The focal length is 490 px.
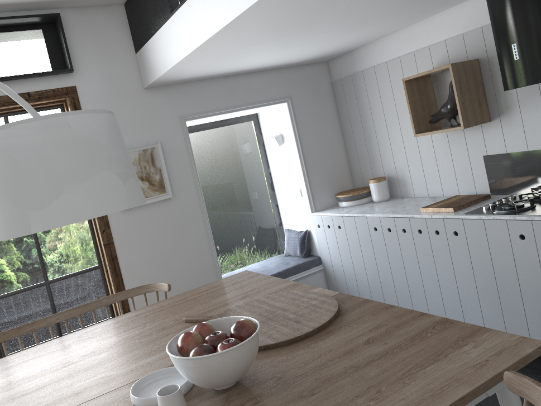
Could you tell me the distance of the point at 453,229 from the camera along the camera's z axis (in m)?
3.37

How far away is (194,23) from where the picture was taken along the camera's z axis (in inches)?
113

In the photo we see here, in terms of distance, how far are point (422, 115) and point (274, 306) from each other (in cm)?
226

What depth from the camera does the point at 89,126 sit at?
129cm

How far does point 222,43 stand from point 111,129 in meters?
1.78

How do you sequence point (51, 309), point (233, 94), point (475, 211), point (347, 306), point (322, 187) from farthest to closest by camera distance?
point (322, 187) → point (233, 94) → point (51, 309) → point (475, 211) → point (347, 306)

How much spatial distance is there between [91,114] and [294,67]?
3587 millimetres

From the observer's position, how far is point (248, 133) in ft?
16.7

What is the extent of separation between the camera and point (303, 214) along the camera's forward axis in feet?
16.0

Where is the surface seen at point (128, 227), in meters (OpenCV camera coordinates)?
(-1.12, 0.19, 3.86)

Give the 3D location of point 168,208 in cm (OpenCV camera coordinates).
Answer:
(-84, 5, 402)

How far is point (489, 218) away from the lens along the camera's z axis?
3.12 m

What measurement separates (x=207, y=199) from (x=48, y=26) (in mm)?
2086

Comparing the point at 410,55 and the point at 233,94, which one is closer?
the point at 410,55

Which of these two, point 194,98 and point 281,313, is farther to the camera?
point 194,98

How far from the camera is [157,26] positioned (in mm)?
3367

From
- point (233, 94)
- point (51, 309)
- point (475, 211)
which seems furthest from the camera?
point (233, 94)

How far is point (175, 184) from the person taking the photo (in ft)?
13.3

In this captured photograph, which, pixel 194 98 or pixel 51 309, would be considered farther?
pixel 194 98

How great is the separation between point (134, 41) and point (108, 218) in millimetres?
1423

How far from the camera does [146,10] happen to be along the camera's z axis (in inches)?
136

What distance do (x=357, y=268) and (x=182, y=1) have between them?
263cm

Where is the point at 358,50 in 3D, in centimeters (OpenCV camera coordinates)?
(80, -139, 447)
